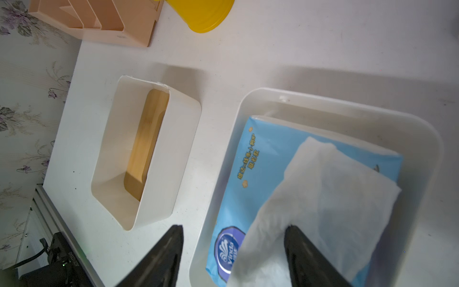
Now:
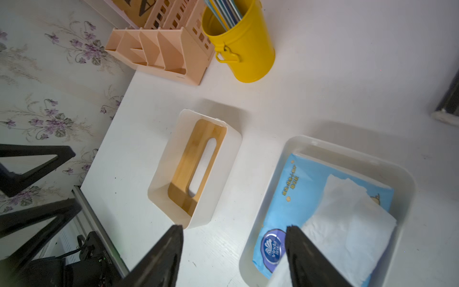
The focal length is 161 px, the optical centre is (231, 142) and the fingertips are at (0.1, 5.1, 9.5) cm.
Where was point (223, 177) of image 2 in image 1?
[178, 160]
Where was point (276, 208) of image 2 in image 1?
[230, 198]
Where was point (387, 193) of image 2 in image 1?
[391, 163]
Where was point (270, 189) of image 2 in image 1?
[224, 171]
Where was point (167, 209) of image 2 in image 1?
[117, 205]
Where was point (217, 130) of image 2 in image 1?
[167, 99]
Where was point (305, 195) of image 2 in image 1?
[266, 175]
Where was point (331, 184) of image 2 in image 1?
[299, 154]
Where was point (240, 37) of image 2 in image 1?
out of view
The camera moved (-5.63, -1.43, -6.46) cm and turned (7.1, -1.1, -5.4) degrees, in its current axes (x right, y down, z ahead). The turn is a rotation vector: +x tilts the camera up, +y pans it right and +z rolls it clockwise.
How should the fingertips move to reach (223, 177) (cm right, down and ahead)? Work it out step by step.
Same point in image 1: (178, 160)
Lens distortion: small
Corrected for the turn = (178, 160) rotated by (-7.1, 1.1, 5.4) degrees = (178, 175)
Shift in x = 178 - 223 = -45 px
Pixels from centre = 178 - 231 = -53 px
Depth = (focal length × move right - pixels from centre × move ahead) / shift = (161 × (-5.63) - (-53) × (-6.46)) / (-45) = (-906.43 - 342.38) / (-45) = -1248.81 / (-45) = 27.8 cm
Right of the camera ≈ -1.4 cm
Down from the camera ≈ 5.6 cm
From the fingertips = (right, down, depth) - fingertips = (-1.4, 5.6, 27.8) - (0.1, 5.1, 9.5) = (-1.5, 0.5, 18.3) cm
Between the fingers? no
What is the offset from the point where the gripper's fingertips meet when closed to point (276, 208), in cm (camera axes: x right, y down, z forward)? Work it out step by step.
Same point in image 1: (230, 198)
Lens distortion: small
Corrected for the turn = (230, 198) rotated by (-7.1, 1.1, 5.4) degrees = (227, 221)
Shift in x = 227 - 276 = -49 px
Pixels from centre = 227 - 231 = -4 px
Depth = (focal length × move right - pixels from centre × move ahead) / shift = (161 × (-5.63) - (-4) × (-6.46)) / (-49) = (-906.43 - 25.84) / (-49) = -932.27 / (-49) = 19.0 cm
Right of the camera ≈ 5.3 cm
Down from the camera ≈ 7.2 cm
From the fingertips = (right, down, depth) - fingertips = (5.3, 7.2, 19.0) - (0.1, 5.1, 9.5) = (5.2, 2.1, 9.5) cm
Between the fingers? no
